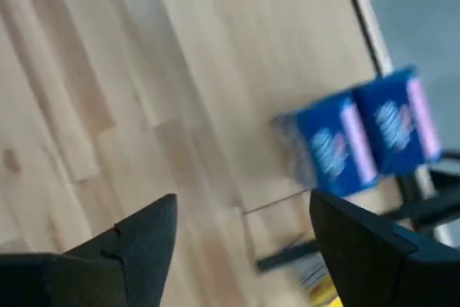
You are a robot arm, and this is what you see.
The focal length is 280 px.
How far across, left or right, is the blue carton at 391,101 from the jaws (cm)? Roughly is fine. right 11 cm
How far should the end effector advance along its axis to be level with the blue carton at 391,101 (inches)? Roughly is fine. 4 in
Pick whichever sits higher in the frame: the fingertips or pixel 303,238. the fingertips
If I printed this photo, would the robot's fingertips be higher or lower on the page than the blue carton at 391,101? lower
